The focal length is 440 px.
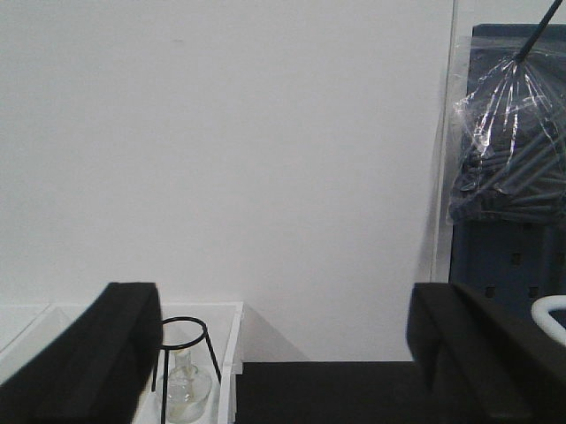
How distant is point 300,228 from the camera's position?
28.00 inches

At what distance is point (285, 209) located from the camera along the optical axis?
70.4 centimetres

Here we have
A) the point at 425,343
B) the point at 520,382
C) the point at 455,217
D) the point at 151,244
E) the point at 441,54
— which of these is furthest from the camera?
the point at 151,244

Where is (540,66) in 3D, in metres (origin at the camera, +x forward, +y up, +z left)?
(0.612, 0.183, -0.362)

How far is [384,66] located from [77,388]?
0.65m

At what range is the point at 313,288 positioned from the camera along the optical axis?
0.73 meters

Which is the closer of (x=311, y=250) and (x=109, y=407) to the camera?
(x=109, y=407)

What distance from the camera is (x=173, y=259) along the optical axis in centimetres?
72.1

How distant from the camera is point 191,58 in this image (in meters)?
0.65

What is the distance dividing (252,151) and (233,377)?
328mm

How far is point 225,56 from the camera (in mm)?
650

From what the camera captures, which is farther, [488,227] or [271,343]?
[271,343]

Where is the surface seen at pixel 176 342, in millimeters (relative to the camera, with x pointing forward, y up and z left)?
(630, -208, 150)

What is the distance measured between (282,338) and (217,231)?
0.726 feet

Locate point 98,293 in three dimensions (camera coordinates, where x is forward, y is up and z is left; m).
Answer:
(0.729, -0.160, 0.302)

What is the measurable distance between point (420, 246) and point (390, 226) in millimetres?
61

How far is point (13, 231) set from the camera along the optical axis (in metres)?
0.71

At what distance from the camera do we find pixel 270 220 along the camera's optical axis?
27.86 inches

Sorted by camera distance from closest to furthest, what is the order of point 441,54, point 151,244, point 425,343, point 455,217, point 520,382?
point 520,382
point 425,343
point 455,217
point 441,54
point 151,244

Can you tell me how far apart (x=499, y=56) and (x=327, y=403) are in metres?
0.57

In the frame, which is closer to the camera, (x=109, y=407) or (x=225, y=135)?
(x=109, y=407)

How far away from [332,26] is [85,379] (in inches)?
25.28

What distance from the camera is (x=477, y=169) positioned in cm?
60.6
